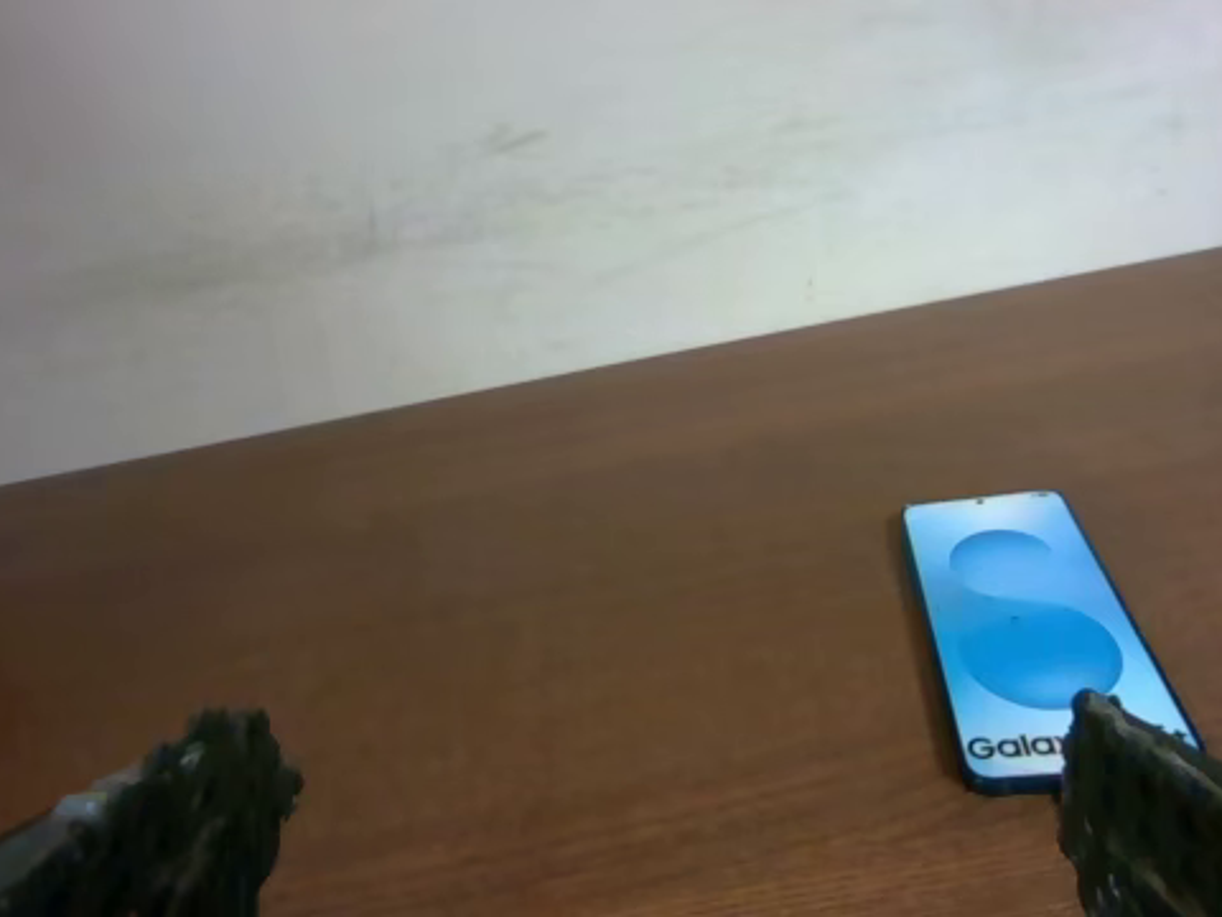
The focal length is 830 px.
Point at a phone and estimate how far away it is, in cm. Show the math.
Position in the image: (1037, 635)
Edges: (937, 660), (1123, 607)
Size in pixels = √((1123 − 937)² + (660 − 607)²) = 193 px
Physical size ≈ 7.6 cm
Depth = focal length × physical size / size in pixels = 830 × 7.6 / 193 = 32.7 cm
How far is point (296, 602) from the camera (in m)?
0.428
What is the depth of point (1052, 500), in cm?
38.1
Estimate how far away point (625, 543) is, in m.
0.423
